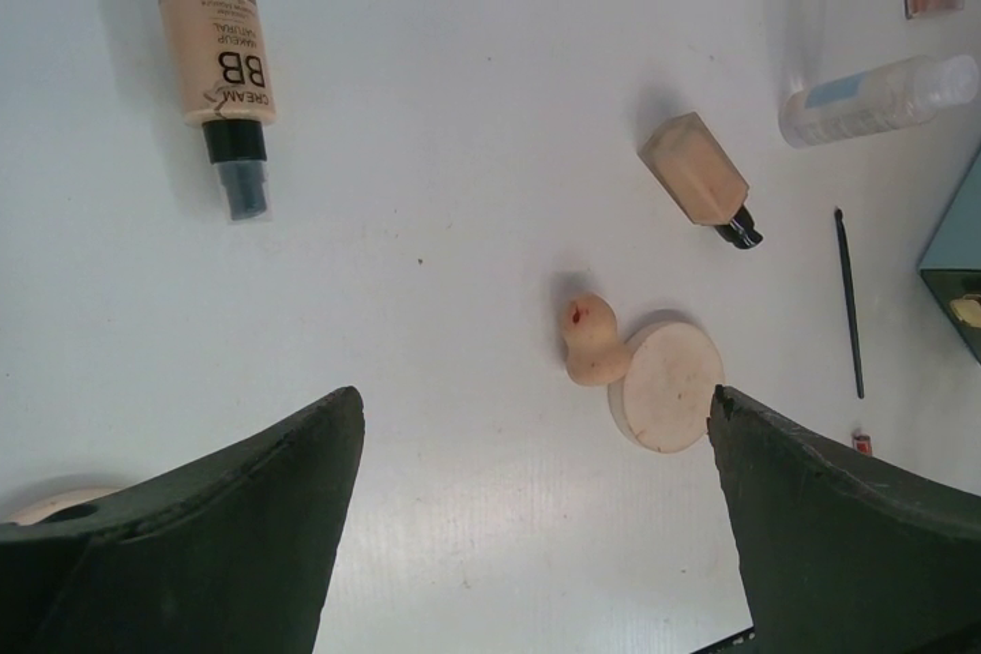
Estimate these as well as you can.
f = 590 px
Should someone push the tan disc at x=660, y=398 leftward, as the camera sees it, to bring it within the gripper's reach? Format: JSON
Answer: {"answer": "yes"}
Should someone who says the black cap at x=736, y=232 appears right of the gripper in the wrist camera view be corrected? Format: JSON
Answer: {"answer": "no"}
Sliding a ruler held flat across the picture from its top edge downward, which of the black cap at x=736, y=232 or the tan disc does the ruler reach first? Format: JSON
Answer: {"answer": "the black cap"}
